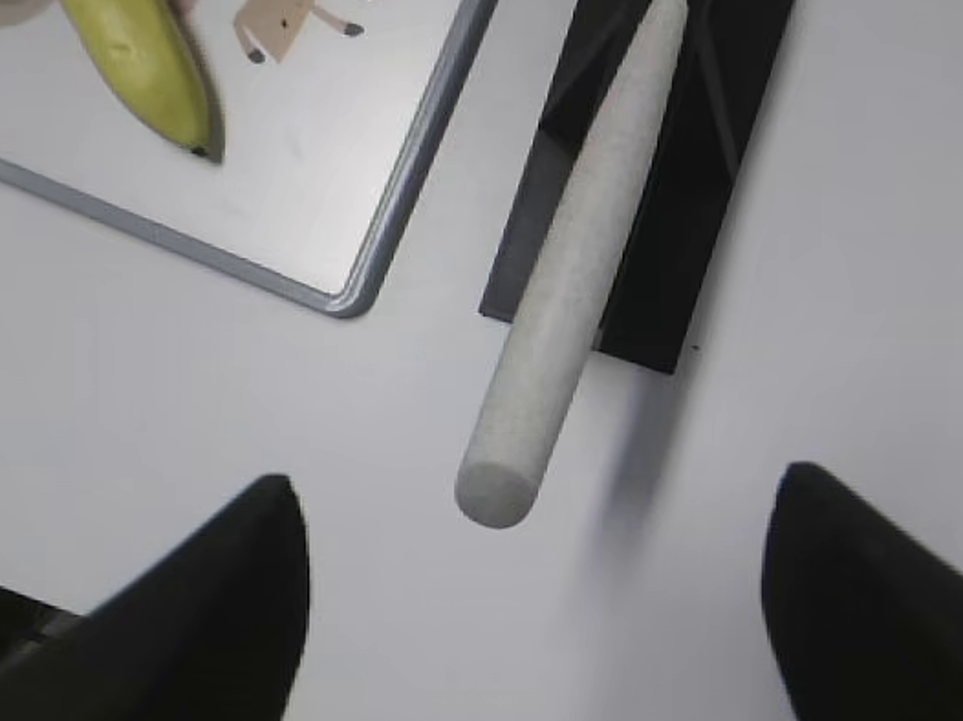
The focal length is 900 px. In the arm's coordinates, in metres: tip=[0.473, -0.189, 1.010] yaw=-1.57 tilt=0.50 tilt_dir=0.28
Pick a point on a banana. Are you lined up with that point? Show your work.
Banana: pixel (114, 4)
Spot straight below the gripper: (616, 454)
Offset right in the image ~ -0.171 m
Offset up in the image ~ 0.162 m
Image right, in the arm's axes = (cos(yaw), sin(yaw)) = (cos(-1.57), sin(-1.57)) = (0.001, -1.000)
Image up, in the arm's axes = (-sin(yaw), cos(yaw)) = (1.000, 0.001)
Move = offset right * image right + offset up * image up = -0.171 * (0.001, -1.000) + 0.162 * (1.000, 0.001) = (0.162, 0.171) m
Target = tip + move = (0.473, -0.189) + (0.162, 0.171) = (0.635, -0.018) m
Distance to move = sqrt(0.162**2 + 0.171**2) = 0.236 m
Lined up (within 0.02 m)? 0.236 >= 0.02, so no
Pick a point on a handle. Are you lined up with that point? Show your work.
Handle: pixel (562, 308)
Spot straight below the gripper: (616, 454)
Offset right in the image ~ -0.005 m
Offset up in the image ~ 0.041 m
Image right, in the arm's axes = (cos(yaw), sin(yaw)) = (cos(-1.57), sin(-1.57)) = (0.001, -1.000)
Image up, in the arm's axes = (-sin(yaw), cos(yaw)) = (1.000, 0.001)
Move = offset right * image right + offset up * image up = -0.005 * (0.001, -1.000) + 0.041 * (1.000, 0.001) = (0.041, 0.005) m
Target = tip + move = (0.473, -0.189) + (0.041, 0.005) = (0.514, -0.184) m
Distance to move = sqrt(0.041**2 + 0.005**2) = 0.041 m
Lined up (within 0.02 m)? 0.041 >= 0.02, so no
